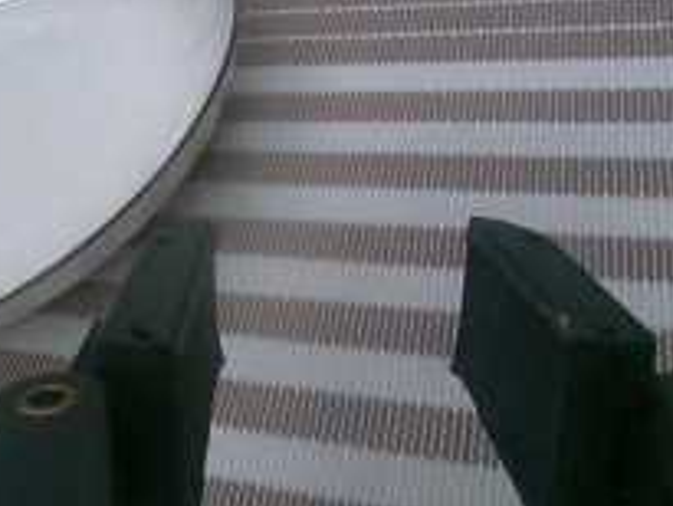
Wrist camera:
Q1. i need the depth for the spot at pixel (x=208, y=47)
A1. Looks like 0.217 metres.

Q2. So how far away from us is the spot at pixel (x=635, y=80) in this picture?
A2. It's roughly 0.194 metres from the lens.

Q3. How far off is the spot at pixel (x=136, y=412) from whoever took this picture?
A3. Roughly 0.072 metres.

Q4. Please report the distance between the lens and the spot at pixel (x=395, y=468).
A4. About 0.155 metres from the camera.

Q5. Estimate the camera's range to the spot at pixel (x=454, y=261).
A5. It's about 0.178 metres away.

